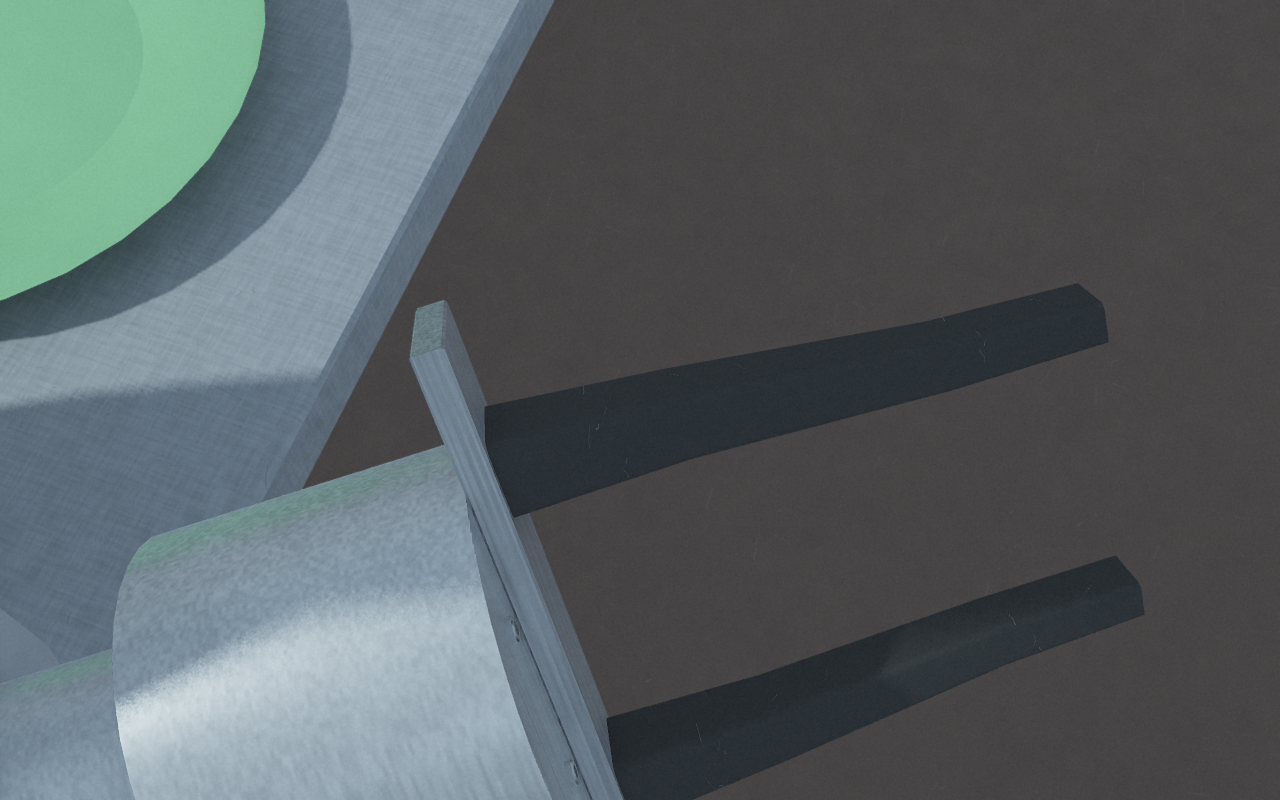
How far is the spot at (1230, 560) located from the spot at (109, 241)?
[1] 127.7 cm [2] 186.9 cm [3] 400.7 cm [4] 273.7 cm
1

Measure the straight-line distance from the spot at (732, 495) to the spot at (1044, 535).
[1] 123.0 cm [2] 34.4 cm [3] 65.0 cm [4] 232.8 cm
2

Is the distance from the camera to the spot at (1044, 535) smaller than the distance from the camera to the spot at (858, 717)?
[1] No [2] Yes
1

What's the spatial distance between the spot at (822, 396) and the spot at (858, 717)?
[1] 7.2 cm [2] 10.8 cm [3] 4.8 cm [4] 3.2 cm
1

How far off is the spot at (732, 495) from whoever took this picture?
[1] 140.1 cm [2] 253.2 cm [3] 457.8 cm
1

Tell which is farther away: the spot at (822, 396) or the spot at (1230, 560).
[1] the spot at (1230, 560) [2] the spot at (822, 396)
1

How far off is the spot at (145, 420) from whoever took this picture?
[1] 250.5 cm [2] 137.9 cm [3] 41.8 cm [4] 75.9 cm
3

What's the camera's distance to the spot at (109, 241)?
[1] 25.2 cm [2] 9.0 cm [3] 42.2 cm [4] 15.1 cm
3

